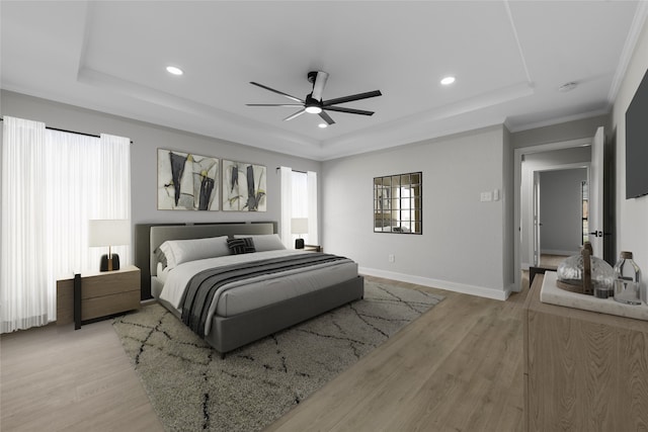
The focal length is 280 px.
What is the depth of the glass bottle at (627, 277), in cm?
126.9
